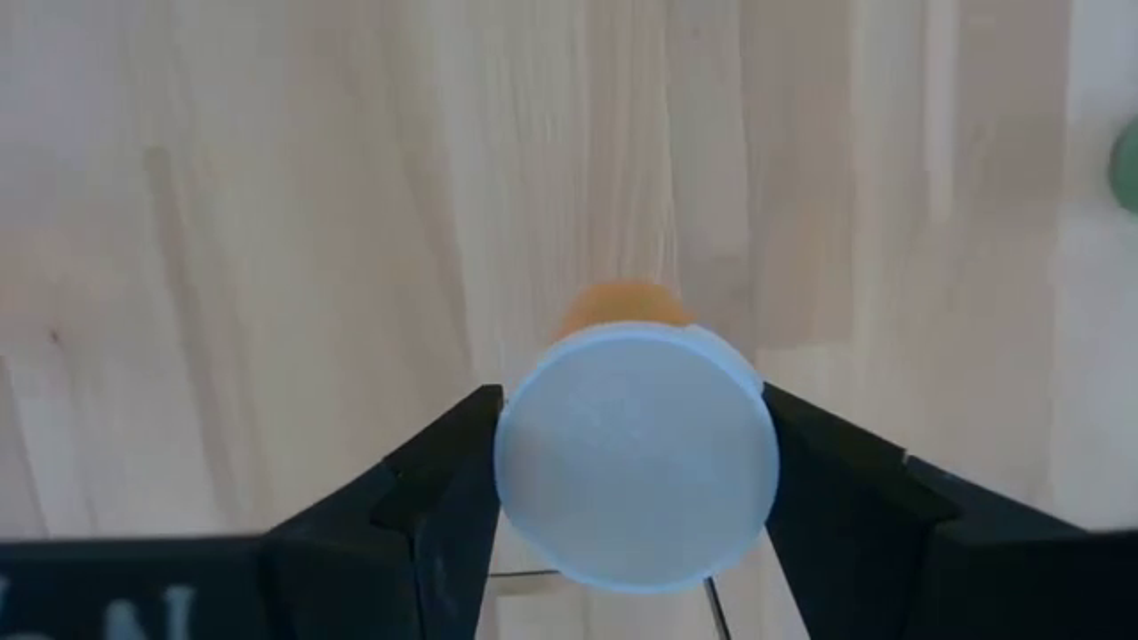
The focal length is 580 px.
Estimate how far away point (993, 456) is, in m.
0.286
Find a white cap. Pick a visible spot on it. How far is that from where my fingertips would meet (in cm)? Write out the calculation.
Where the fingertips would meet: at (626, 417), depth ≈ 10.9 cm
White cap: at (637, 445), depth ≈ 8.7 cm
Forward = object depth - fingertip depth = 8.7 - 10.9 = -2.2 cm
Right of the fingertips ≈ 0.0 cm
Down from the fingertips ≈ 0.0 cm
Total distance = √(forward² + right² + down²) = √((-2.2)² + 0.0² + 0.0²) = 2.2 cm
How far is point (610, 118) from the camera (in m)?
0.223
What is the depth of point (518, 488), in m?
0.089
